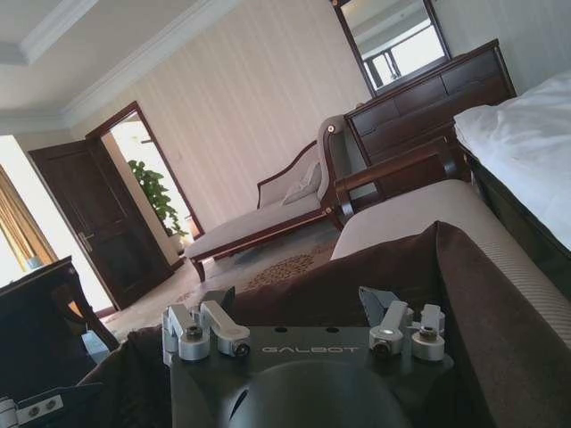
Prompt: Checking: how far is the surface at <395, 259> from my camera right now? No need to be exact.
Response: I'd estimate 32 cm.

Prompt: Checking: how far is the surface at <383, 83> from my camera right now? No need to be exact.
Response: I'd estimate 301 cm.

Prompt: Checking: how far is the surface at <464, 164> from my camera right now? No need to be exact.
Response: I'd estimate 137 cm.

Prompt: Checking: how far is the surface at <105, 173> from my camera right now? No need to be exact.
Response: I'd estimate 411 cm.

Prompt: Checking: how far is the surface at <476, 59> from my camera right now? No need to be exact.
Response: I'd estimate 240 cm.

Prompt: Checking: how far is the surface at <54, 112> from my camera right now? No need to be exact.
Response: I'd estimate 399 cm.

